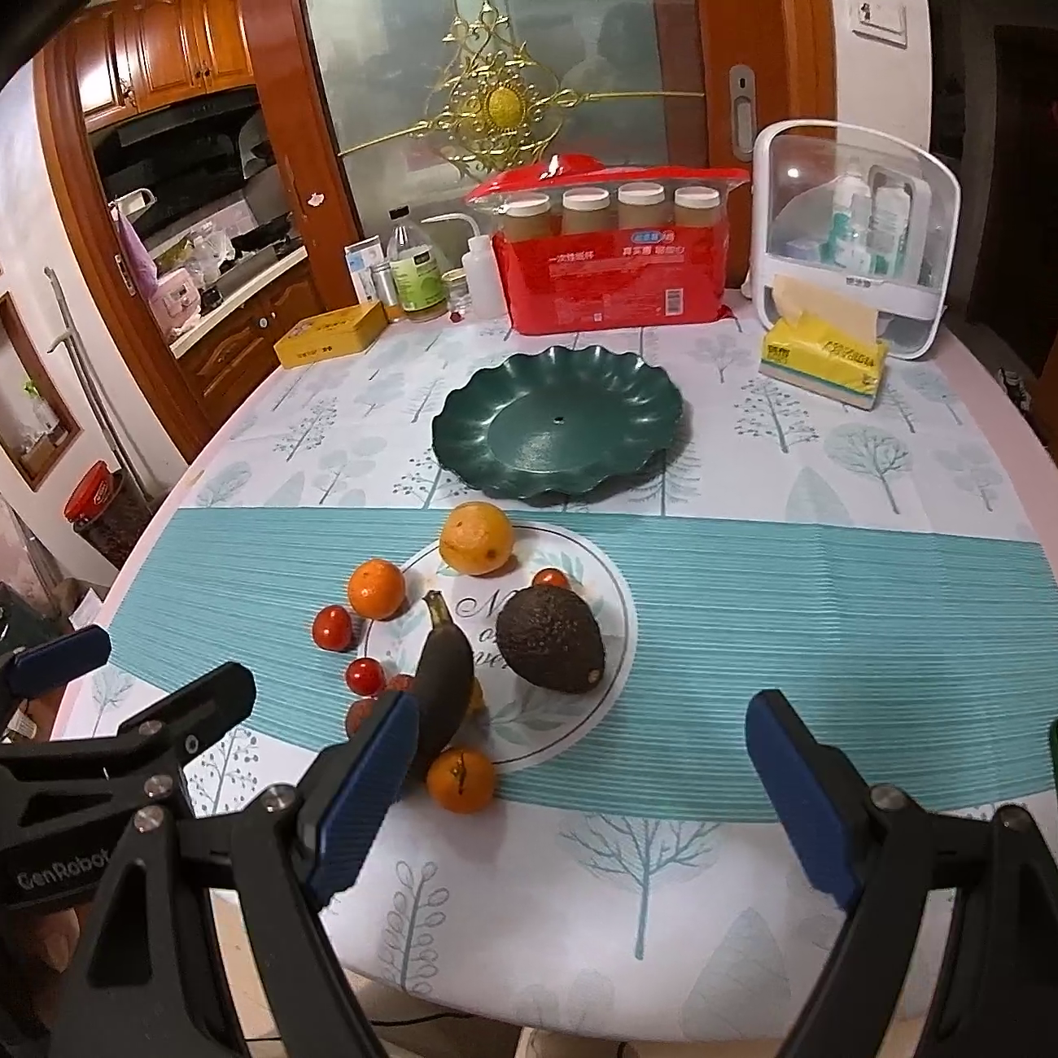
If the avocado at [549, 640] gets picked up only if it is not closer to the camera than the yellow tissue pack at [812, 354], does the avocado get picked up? No
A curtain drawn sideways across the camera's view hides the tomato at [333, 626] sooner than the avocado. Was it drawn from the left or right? Left
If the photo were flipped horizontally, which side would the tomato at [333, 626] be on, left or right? Right
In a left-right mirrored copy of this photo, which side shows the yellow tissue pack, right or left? Left
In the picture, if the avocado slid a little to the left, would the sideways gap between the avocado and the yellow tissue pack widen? Yes
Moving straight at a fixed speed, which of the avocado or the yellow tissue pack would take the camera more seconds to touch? The yellow tissue pack
